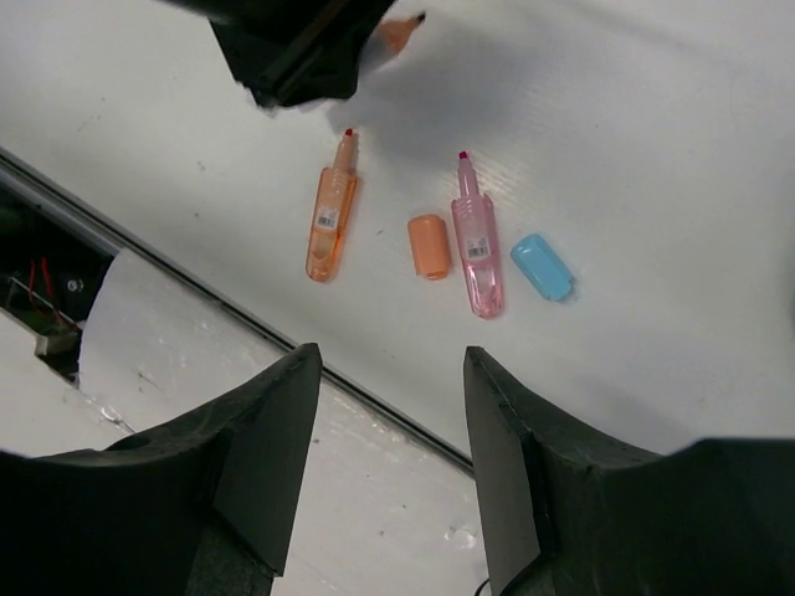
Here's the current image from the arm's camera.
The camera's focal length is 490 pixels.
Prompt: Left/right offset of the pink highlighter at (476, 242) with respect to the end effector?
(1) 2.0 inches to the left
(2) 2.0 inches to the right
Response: (2)

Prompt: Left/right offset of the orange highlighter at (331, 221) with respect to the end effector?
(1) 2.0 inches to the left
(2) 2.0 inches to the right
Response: (1)

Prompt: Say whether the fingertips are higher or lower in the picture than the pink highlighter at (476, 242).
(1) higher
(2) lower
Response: (2)

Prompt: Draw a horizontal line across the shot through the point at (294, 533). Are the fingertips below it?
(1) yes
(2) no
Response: (2)

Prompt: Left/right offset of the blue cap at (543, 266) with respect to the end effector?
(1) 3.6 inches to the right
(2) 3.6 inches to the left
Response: (1)

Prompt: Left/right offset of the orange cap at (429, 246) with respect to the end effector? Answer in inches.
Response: 0.7 inches to the right.

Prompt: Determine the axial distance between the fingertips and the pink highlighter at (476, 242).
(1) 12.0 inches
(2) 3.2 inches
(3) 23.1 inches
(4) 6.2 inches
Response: (4)

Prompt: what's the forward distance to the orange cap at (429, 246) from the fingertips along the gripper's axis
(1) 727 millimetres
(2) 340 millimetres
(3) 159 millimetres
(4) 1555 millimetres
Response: (3)

